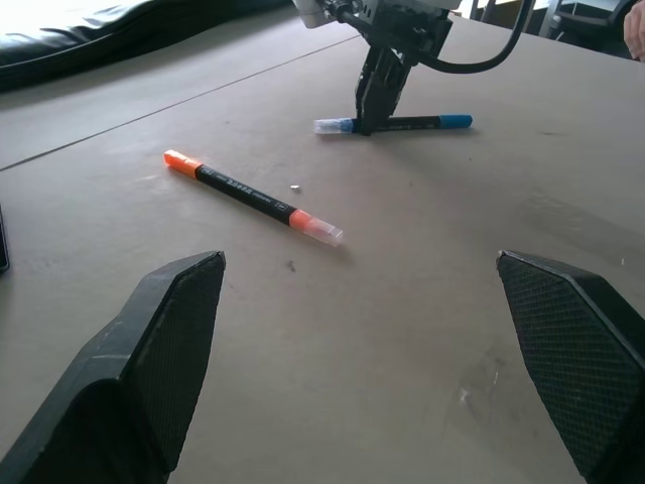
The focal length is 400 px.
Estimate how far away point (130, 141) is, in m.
0.328
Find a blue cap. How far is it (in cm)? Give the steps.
Position in the image: (448, 121)
Edges: (440, 121), (472, 121)
Size in pixels = 472 - 440 = 32 px
Real size: about 2.9 cm
Distance = focal length * real size / size in pixels = 400 * 2.9 / 32 = 36.2 cm
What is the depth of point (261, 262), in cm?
23.3
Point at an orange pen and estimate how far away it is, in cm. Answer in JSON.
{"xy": [272, 207], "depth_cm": 25.9}
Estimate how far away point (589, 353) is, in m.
0.068
